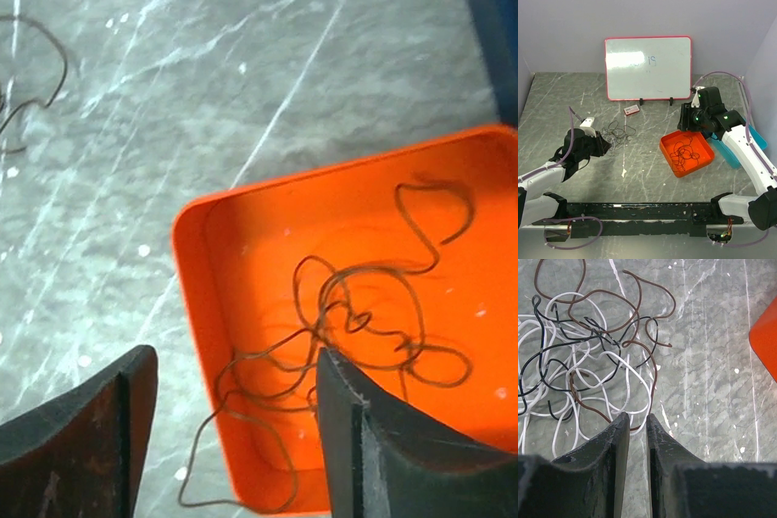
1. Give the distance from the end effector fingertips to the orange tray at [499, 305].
21.1 cm.
